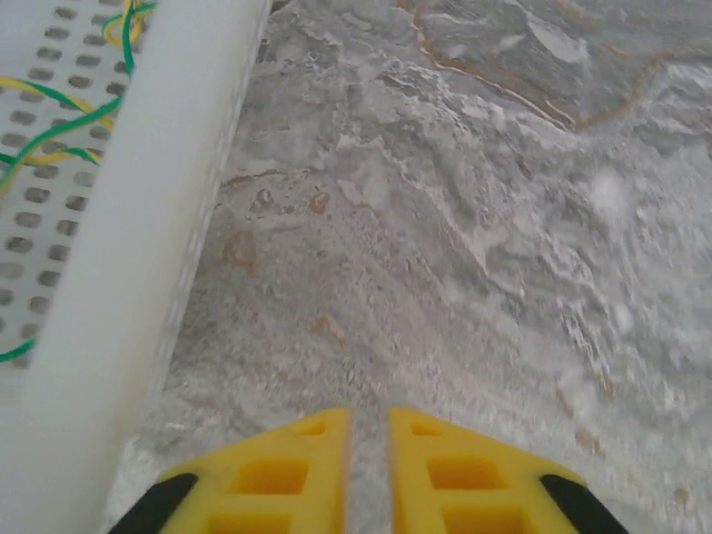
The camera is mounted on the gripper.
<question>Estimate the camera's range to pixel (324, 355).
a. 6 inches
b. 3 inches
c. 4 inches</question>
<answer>a</answer>
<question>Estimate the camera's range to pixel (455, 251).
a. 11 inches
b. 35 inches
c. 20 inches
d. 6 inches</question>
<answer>d</answer>
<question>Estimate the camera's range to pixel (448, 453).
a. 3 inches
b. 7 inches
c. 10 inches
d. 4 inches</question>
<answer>a</answer>
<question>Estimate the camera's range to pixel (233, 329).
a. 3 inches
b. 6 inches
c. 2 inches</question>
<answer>b</answer>
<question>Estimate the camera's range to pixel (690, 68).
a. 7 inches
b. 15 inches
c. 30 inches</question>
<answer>a</answer>
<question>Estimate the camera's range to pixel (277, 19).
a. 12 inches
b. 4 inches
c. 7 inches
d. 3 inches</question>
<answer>c</answer>
